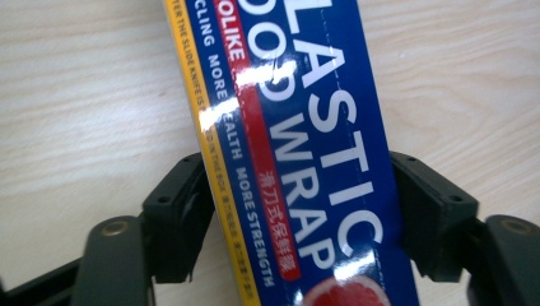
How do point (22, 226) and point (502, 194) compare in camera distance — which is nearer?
point (22, 226)

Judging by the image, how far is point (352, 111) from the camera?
0.239 feet

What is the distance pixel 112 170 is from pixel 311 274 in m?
0.087

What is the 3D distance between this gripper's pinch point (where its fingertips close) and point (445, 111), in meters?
0.099

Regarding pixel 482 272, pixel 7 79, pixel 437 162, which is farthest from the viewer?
pixel 437 162

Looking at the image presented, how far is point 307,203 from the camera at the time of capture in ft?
0.232

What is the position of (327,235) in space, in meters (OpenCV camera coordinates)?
(0.015, 0.021, 0.072)

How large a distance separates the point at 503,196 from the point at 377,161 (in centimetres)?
14.3

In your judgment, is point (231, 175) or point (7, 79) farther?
point (7, 79)

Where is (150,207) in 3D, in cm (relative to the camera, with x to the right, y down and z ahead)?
(-2.8, 1.3, 6.5)

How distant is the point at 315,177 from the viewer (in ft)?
0.233

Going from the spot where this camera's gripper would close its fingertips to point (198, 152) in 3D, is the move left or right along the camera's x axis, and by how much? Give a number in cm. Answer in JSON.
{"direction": "left", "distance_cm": 4.0}

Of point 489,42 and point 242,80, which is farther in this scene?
point 489,42

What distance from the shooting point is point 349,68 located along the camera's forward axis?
72 mm

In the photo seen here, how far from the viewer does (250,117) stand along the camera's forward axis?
0.068 metres

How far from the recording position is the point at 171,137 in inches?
4.54

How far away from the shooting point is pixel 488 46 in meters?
0.157

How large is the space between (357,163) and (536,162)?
171mm

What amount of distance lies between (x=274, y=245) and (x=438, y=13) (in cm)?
15.5

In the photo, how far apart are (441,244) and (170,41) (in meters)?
0.119

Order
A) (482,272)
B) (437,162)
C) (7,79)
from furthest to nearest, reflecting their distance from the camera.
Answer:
(437,162)
(7,79)
(482,272)

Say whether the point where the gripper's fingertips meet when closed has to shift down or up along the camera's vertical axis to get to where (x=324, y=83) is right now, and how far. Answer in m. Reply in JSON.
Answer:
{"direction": "up", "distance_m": 0.025}

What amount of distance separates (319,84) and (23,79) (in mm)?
110

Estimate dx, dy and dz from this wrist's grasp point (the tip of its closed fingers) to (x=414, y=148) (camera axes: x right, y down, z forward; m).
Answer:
(0.067, -0.010, 0.033)

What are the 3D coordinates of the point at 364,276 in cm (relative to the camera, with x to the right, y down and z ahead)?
(2.5, 3.3, 7.4)

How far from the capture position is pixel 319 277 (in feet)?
0.232

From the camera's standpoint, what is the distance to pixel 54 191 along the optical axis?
0.106 metres
